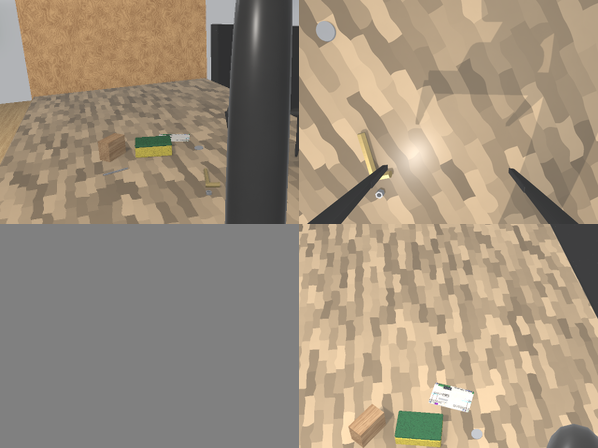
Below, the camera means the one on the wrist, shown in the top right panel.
Prompt: is the nut at column 379, row 195 closer than 100 mm to the camera
Response: no

Prompt: Does the camera see point column 398, row 199 from a shorter distance than point column 498, row 7?
Response: no

Prompt: Depth to the hex key at column 369, row 156, please. No need to be exact.
Response: approximately 157 mm

Prompt: Please determine how far apart the coin at column 326, row 31 and point column 478, row 32 are. No need to be exact.
Response: approximately 181 mm

Prompt: What depth does the camera see the coin at column 326, row 31 at? No need to be exact.
Response: approximately 141 mm

Prompt: Where along the depth axis is point column 478, row 100, counting from the camera? No need to be exact.
Response: approximately 153 mm

Prompt: How big is the depth gap between point column 415, row 196 and point column 478, row 32? No need to be exact.
Response: approximately 29 mm

